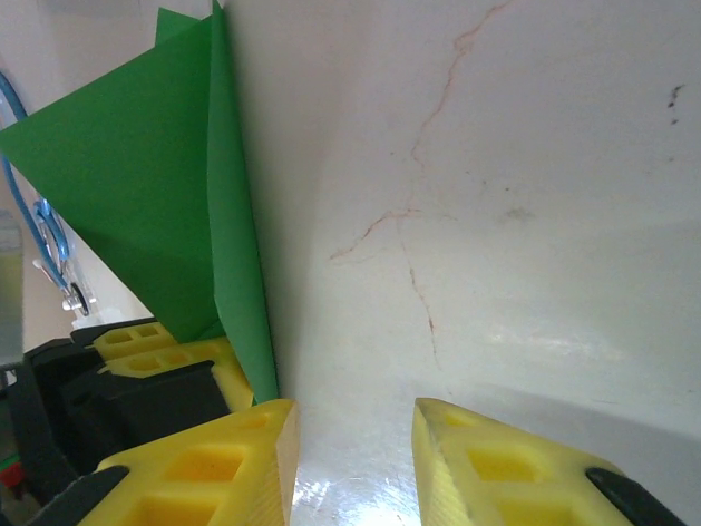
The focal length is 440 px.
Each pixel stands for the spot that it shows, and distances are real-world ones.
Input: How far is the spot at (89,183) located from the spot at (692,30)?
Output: 17.4 centimeters
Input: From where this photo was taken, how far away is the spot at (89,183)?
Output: 15.8 centimeters
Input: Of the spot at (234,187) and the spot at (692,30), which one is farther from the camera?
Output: the spot at (234,187)
